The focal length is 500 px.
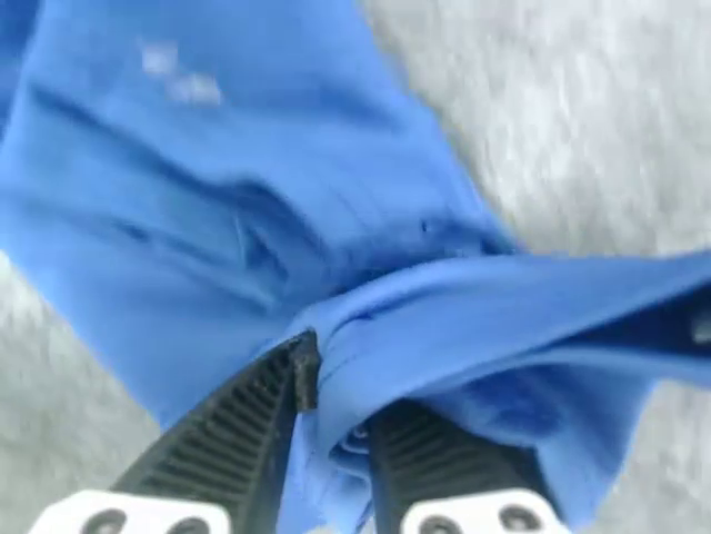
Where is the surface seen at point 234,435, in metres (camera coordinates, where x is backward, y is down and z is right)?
(-0.091, 0.031, -0.024)

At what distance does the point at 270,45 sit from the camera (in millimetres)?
132

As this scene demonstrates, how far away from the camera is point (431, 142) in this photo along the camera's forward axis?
141 mm

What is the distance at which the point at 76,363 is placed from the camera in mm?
170

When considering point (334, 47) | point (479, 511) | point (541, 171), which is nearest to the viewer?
point (479, 511)

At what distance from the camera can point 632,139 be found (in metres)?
0.152

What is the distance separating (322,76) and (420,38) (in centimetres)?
3.3

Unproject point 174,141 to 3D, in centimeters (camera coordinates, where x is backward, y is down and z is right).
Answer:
(-13.7, -3.4, -5.2)

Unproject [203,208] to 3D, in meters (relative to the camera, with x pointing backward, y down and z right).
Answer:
(-0.142, -0.017, -0.046)

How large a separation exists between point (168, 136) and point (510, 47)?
10.0 centimetres

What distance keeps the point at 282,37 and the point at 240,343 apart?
0.087m

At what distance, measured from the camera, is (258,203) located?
5.56 inches

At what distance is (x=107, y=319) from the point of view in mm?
146

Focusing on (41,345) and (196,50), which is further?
(41,345)

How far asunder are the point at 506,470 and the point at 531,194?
95 mm

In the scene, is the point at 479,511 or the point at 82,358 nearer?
the point at 479,511

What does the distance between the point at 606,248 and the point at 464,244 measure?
4.9cm

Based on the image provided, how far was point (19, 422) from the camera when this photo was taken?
175 millimetres

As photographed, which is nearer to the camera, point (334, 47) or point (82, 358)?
point (334, 47)

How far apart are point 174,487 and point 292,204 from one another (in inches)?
3.14

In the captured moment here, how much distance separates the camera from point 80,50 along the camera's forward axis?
132 millimetres

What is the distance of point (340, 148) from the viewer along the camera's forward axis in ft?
0.460

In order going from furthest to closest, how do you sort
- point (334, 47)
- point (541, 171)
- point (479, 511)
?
point (541, 171) → point (334, 47) → point (479, 511)
